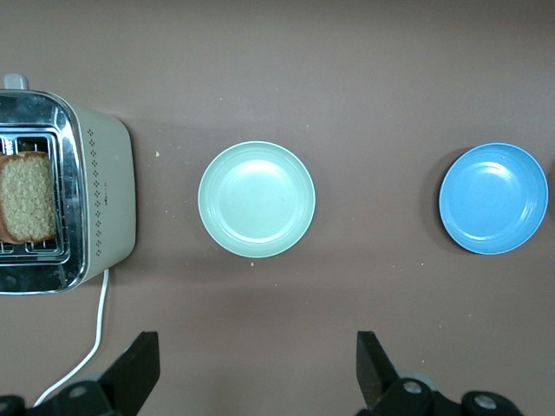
Q1. For the toaster to end up at the pale green plate seen at (257,199), does it shift right or left?
A1. right

Q2. Estimate the width of the pale green plate seen at (257,199): is it above 10 centimetres? Write 1 for yes and 0 for no.
A2. 1

Q3. Someone wants to drag the blue plate seen at (493,198) to the toaster. Do they drag it right or left in the picture?
A3. left

Q4. Given a maximum jaw aperture of 8.9 centimetres, is the blue plate seen at (493,198) too wide to be grasped between the jaws? Write 1 for yes and 0 for no.
A4. 1

